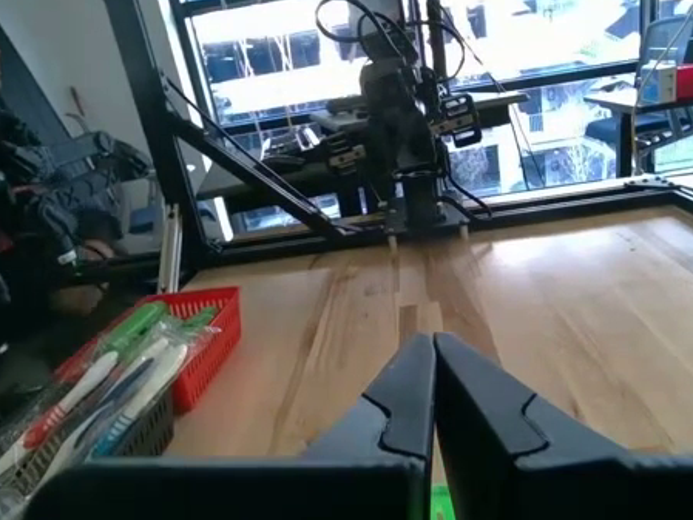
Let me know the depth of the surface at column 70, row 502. roughly 0.036 metres
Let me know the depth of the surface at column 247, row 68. roughly 3.735 metres
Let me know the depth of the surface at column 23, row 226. roughly 0.818 metres
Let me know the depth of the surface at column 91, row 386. roughly 0.385 metres
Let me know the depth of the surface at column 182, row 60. roughly 3.743 metres
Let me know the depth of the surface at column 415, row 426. roughly 0.064 metres
